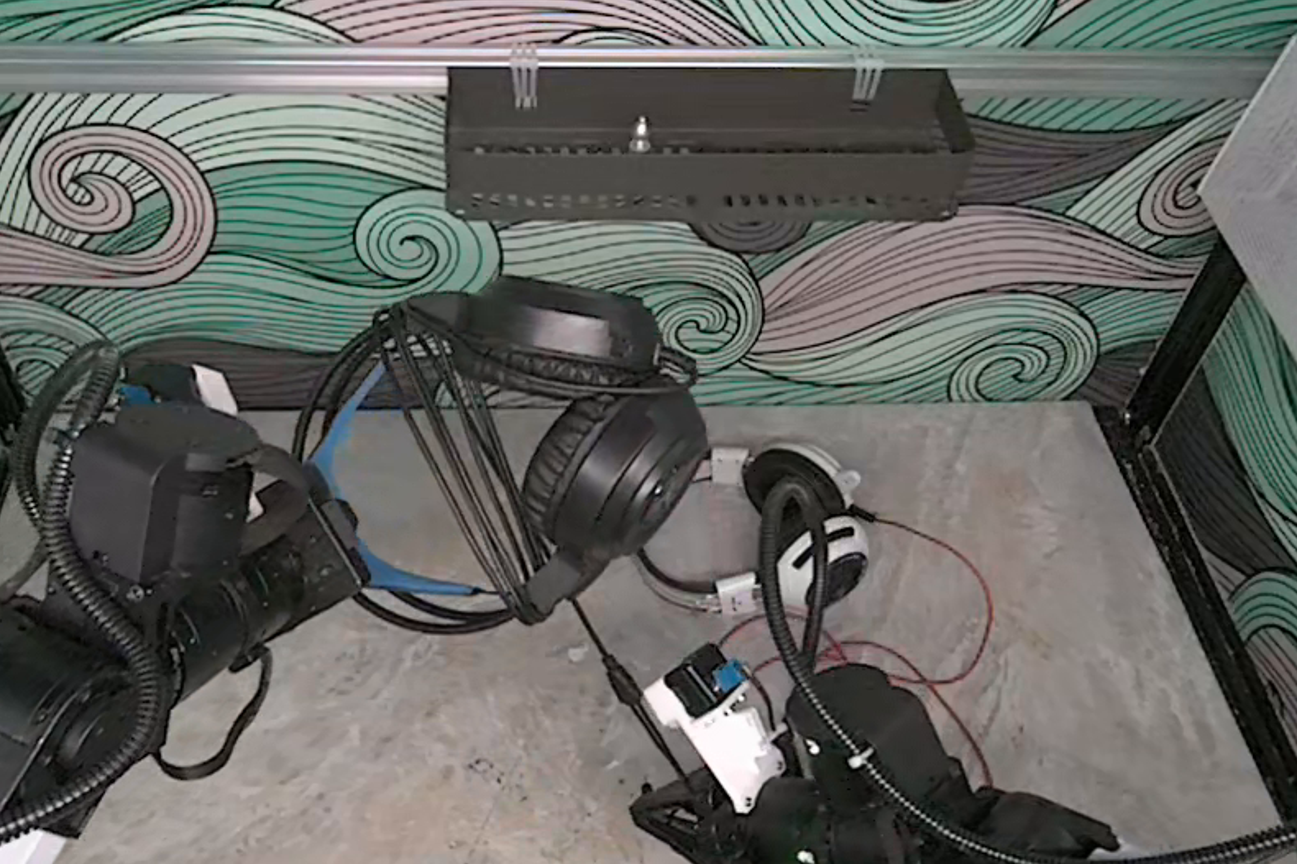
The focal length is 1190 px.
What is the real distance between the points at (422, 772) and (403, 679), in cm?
9.6
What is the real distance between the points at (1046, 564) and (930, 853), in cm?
60.3
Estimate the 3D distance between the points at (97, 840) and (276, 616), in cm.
48.7
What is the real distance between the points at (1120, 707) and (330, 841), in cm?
67.5
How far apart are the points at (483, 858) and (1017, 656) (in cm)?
51.0
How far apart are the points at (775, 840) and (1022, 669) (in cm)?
47.4
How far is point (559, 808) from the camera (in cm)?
95.7
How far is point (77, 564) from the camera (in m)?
0.463
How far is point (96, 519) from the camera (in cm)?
45.5
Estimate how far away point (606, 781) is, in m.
0.977
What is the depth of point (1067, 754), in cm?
99.9
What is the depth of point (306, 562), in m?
0.581
